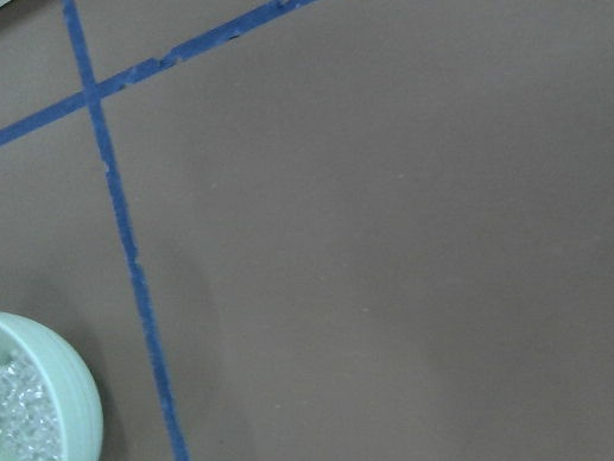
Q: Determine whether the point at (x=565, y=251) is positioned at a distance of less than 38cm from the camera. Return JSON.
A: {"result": true}
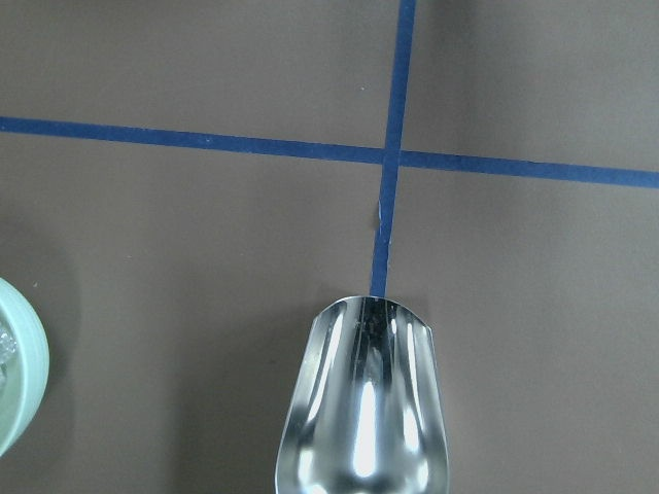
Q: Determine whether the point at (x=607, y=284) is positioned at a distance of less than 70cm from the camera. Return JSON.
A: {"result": true}
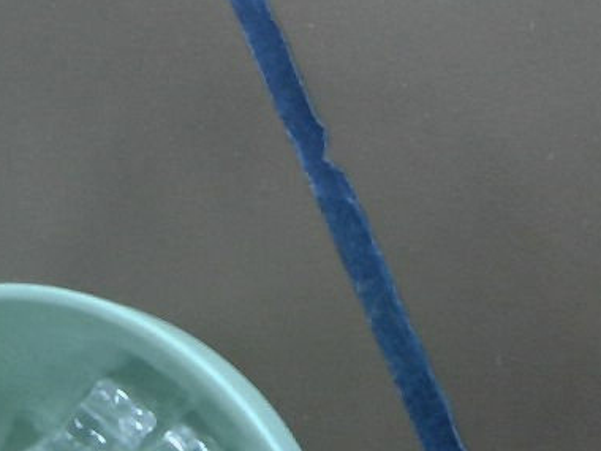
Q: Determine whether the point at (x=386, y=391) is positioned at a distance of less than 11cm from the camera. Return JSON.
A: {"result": false}
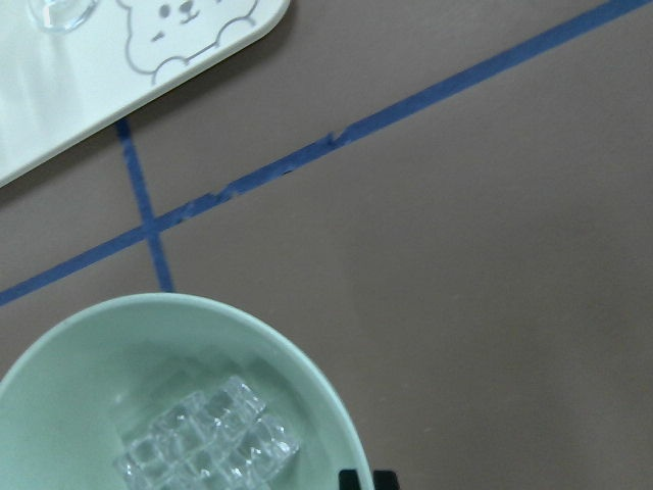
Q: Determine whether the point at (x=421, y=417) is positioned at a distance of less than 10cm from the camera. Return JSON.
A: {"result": false}
